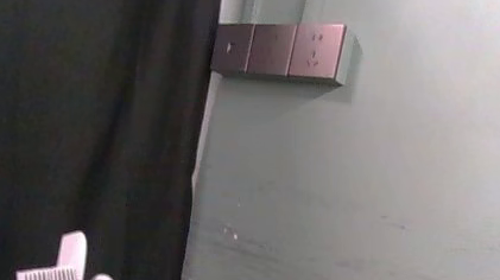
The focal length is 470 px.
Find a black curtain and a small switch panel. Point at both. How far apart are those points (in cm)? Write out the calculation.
Black curtain: at (51, 90), depth: about 73.6 cm
Small switch panel: at (276, 51), depth: about 77.0 cm
Gap across the image: about 36.2 cm
Depth gap = 77.0 - 73.6 = 3.4 cm
Straight-line distance = sqrt(gap across the image^2 + depth gap^2) = sqrt(36.2^2 + 3.4^2) = 36.4 cm
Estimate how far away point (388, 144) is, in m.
0.71
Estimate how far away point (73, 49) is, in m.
0.74
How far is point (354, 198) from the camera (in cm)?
73.5
